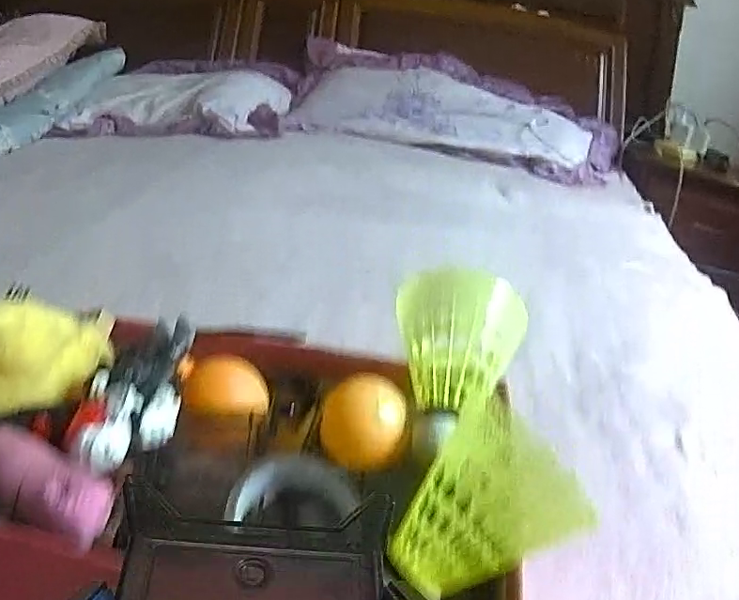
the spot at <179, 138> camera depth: 1.35 m
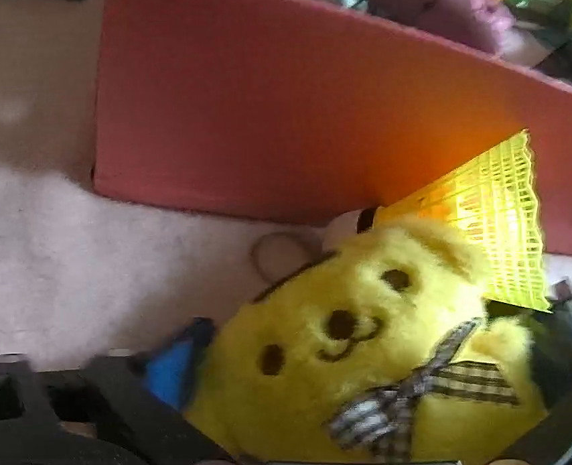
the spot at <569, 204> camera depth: 0.20 m
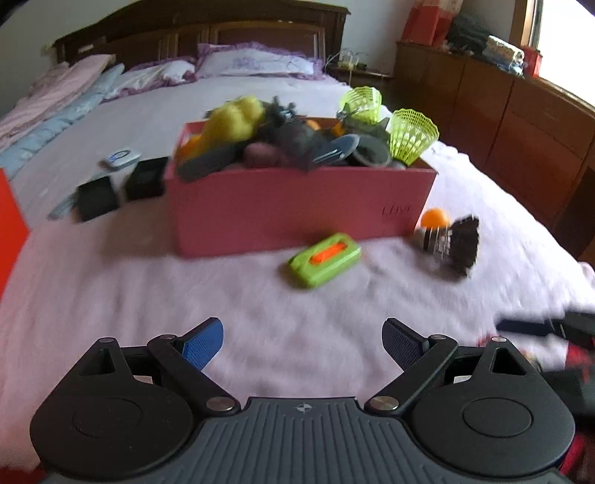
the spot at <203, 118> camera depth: 0.61 m
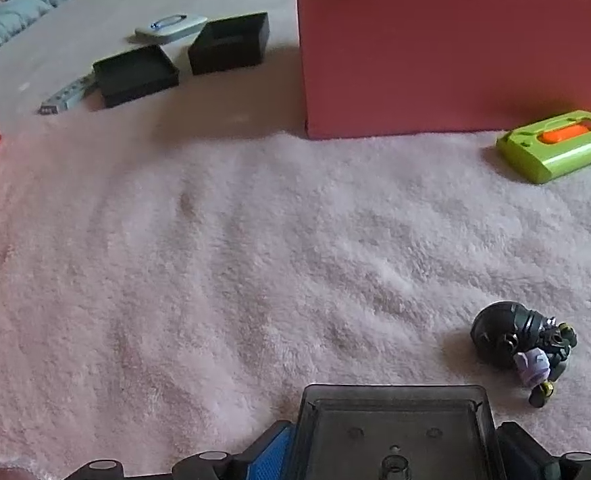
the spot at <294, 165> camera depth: 0.27 m
